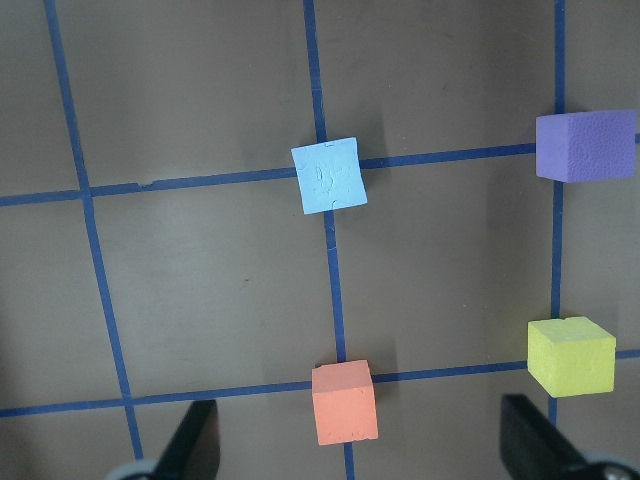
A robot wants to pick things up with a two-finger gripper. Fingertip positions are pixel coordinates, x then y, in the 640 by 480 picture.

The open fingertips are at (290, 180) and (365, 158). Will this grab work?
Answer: Yes

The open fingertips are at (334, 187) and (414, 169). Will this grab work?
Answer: No

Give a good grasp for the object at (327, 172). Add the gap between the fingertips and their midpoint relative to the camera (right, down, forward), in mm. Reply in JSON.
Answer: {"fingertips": [[288, 180], [368, 166]], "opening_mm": 77, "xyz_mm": [6, -63, 442]}

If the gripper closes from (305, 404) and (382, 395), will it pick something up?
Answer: Yes

